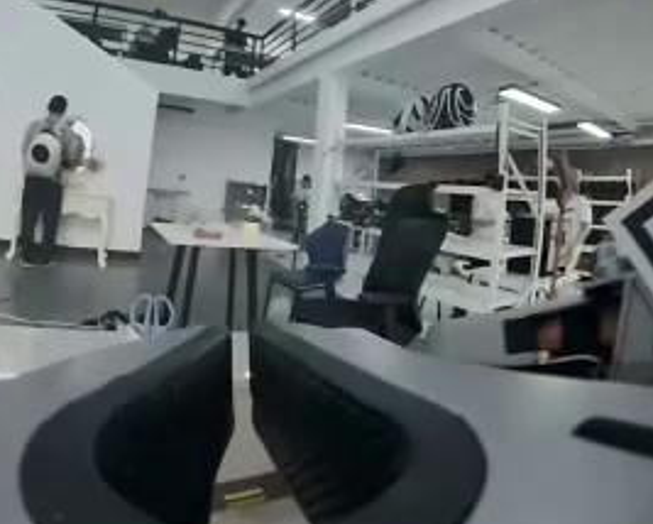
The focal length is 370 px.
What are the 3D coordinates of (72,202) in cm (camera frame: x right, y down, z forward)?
(-249.2, -45.9, 309.8)

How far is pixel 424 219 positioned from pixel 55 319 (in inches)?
90.40

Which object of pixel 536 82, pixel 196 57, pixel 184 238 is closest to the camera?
pixel 184 238

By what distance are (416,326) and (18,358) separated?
1638 mm

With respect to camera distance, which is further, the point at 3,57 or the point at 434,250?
the point at 3,57

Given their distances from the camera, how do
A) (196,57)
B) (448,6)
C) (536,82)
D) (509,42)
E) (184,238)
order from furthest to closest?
(196,57), (536,82), (509,42), (448,6), (184,238)

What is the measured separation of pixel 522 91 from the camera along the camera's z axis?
3611mm

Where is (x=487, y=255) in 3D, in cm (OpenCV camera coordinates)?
(104.7, -0.4, 247.7)

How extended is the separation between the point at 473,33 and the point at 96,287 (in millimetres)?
3707

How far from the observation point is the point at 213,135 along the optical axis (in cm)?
549.7

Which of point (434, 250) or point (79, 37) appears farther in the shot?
point (79, 37)

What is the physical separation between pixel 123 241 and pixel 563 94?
209.55 inches

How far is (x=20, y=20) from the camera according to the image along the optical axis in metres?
2.354

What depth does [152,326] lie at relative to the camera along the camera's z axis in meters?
0.572

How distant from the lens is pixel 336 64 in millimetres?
3434

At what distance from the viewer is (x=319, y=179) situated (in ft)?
12.539

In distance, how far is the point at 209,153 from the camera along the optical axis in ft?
18.141

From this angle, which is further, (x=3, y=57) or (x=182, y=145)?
(x=182, y=145)

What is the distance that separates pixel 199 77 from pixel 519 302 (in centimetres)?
479.4

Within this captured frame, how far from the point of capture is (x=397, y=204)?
2.063 meters

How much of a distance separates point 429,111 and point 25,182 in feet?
11.876

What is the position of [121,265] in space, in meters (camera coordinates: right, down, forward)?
(-2.038, 0.136, 3.447)

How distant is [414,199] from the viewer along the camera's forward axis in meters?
1.953
